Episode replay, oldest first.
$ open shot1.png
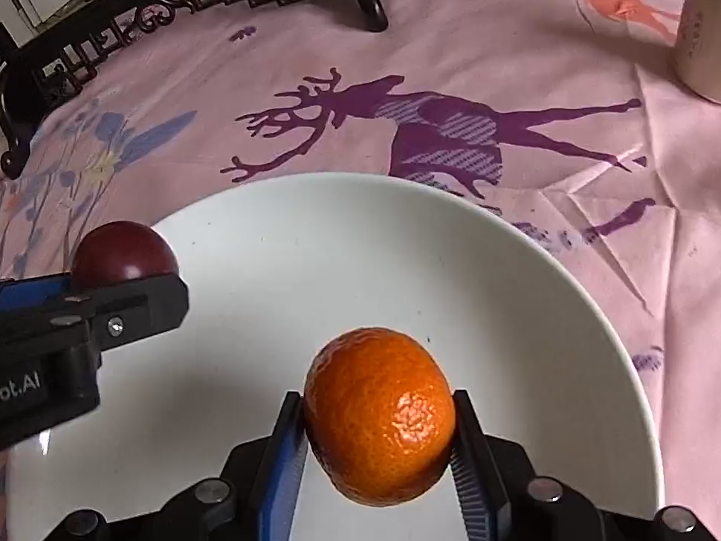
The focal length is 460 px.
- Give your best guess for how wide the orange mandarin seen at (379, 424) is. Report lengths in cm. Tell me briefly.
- Close to 3.6 cm.
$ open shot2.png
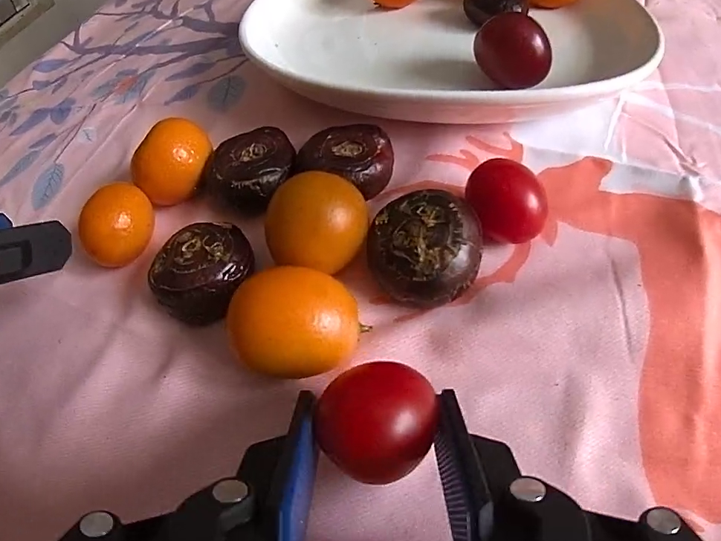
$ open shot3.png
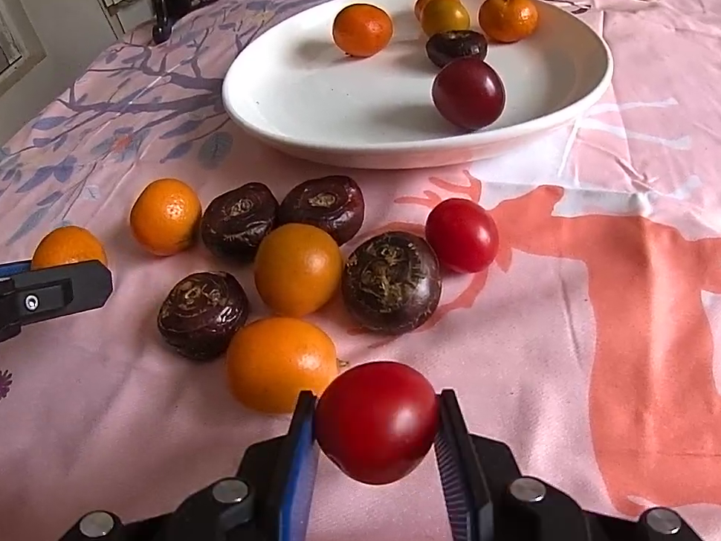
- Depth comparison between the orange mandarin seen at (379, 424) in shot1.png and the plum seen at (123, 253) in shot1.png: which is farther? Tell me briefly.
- The plum is the farther one.
